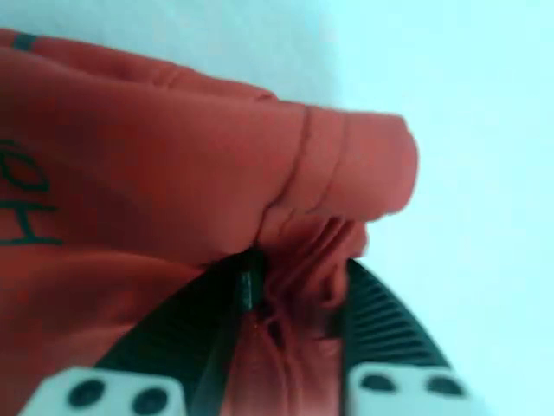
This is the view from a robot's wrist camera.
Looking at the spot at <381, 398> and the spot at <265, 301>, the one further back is the spot at <265, 301>.
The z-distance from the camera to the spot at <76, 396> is 72 mm.
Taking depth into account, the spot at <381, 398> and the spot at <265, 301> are 58 mm apart.
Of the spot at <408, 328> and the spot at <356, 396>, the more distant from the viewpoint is the spot at <408, 328>.
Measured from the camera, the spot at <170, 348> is 87 mm away.
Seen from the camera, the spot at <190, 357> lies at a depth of 85 mm.
